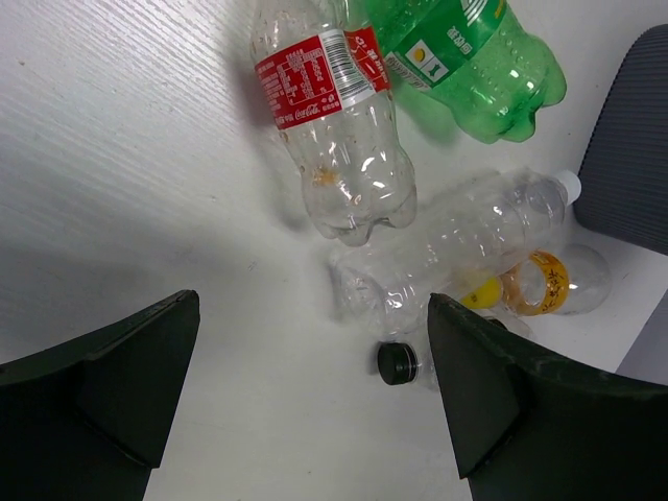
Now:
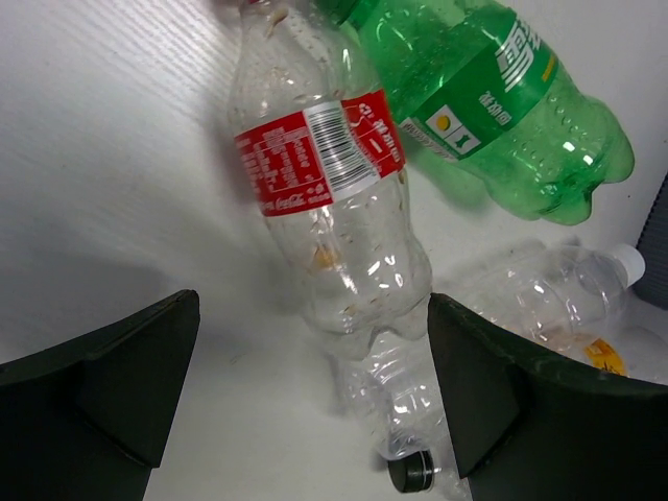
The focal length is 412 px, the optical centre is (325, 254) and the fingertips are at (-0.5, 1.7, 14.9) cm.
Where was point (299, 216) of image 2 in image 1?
[314, 123]
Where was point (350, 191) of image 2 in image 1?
[354, 100]
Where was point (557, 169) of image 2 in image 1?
[508, 92]
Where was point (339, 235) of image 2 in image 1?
[346, 136]
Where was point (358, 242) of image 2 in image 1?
[360, 142]
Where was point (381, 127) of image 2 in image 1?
[373, 55]
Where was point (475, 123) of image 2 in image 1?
[444, 54]
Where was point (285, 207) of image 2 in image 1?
[303, 116]
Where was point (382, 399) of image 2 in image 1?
[377, 291]
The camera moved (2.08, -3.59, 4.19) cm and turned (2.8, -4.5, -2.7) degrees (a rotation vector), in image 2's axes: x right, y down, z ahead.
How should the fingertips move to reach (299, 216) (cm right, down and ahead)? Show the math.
In image 1: (314, 123)
Lens distortion: small
Corrected for the turn = (314, 123) rotated by (-2.8, 4.5, 2.7) degrees = (352, 145)
Disparity in y = 145 - 216 = -71 px
Pixels from centre = 145 - 254 = -109 px
Depth = (focal length * move down - pixels from centre * move ahead) / disparity = (412 * (-3.59) - (-109) * 4.19) / (-71) = (-1479.08 - (-456.71)) / (-71) = -1022.37 / (-71) = 14.4 cm
Right of the camera = (x - centre x) * depth / focal length = (299 - 325) * 14.4 / 412 = -0.9 cm
Down from the camera = (y - centre y) * depth / focal length = (216 - 254) * 14.4 / 412 = -1.3 cm
From the fingertips = (right, down, depth) - fingertips = (-0.9, -1.3, 14.4) - (-0.5, 1.7, 14.9) = (-0.4, -3.0, -0.5) cm
Between the fingers? no
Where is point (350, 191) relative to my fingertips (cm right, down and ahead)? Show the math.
In image 1: (354, 100)
Lens distortion: small
Corrected for the turn = (354, 100) rotated by (-2.8, 4.5, 2.7) degrees = (393, 124)
Disparity in y = 124 - 191 = -67 px
Pixels from centre = 124 - 254 = -130 px
Depth = (focal length * move down - pixels from centre * move ahead) / disparity = (412 * (-3.59) - (-130) * 4.19) / (-67) = (-1479.08 - (-544.7)) / (-67) = -934.38 / (-67) = 13.9 cm
Right of the camera = (x - centre x) * depth / focal length = (350 - 325) * 13.9 / 412 = 0.8 cm
Down from the camera = (y - centre y) * depth / focal length = (191 - 254) * 13.9 / 412 = -2.1 cm
From the fingertips = (right, down, depth) - fingertips = (0.8, -2.1, 13.9) - (-0.5, 1.7, 14.9) = (1.3, -3.8, -1.0) cm
Between the fingers? no
